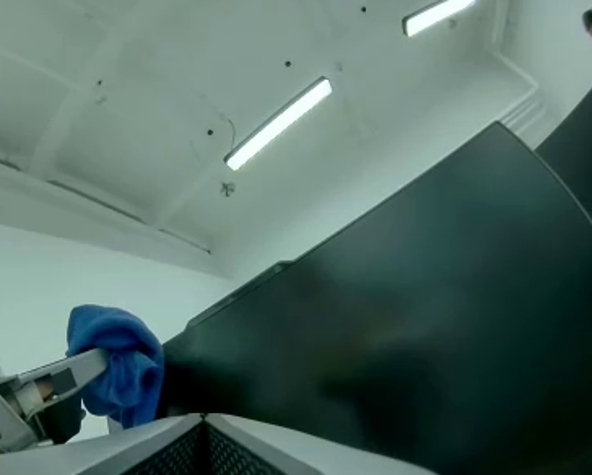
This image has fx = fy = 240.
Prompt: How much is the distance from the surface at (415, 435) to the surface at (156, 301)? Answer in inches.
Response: Roughly 82.9 in.

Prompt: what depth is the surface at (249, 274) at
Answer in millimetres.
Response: Roughly 3412 mm.

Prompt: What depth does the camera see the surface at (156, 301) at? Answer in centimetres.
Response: Roughly 178.5 cm.

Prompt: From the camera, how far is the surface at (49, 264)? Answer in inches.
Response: Roughly 41.2 in.

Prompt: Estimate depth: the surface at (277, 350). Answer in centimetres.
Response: Roughly 18.3 cm.

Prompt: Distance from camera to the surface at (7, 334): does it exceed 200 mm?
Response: Yes.

